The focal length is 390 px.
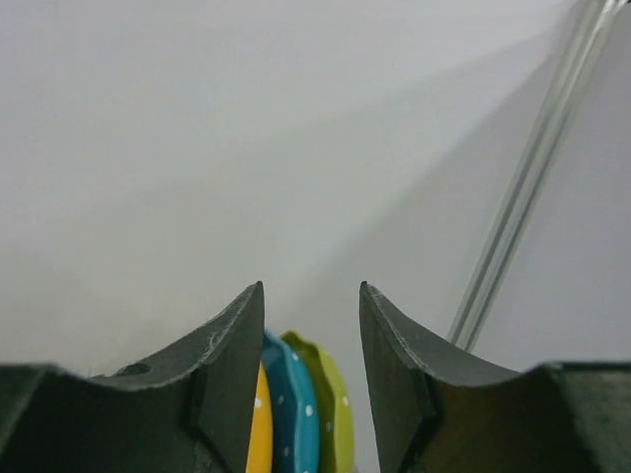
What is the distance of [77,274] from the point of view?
14.22 inches

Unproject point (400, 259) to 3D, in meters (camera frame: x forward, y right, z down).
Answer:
(0.502, 0.108, 0.029)

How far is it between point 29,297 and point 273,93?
11.47 inches

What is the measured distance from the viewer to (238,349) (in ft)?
0.321

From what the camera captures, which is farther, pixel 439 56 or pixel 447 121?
pixel 447 121

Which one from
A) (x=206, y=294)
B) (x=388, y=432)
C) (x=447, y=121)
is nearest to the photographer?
(x=388, y=432)

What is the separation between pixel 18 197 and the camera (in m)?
0.325

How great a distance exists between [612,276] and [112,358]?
0.544 meters

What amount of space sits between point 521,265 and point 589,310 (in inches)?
3.92

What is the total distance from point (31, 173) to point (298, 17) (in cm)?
26.8

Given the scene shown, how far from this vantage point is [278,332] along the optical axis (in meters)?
0.469

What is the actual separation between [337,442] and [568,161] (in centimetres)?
44.5

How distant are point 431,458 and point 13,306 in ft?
1.335

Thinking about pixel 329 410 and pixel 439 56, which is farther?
pixel 439 56

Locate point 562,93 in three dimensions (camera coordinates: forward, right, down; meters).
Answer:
(0.494, 0.313, -0.182)

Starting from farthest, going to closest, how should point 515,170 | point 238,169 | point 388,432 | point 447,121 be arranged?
point 515,170
point 447,121
point 238,169
point 388,432

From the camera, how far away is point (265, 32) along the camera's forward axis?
1.167 feet

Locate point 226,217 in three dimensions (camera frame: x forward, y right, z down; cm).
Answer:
(39.9, -9.0, -1.9)

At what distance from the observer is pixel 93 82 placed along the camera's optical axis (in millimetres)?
318

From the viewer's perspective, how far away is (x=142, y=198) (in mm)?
363

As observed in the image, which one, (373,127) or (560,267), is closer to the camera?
(373,127)

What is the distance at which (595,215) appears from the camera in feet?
1.501

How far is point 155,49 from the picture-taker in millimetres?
328
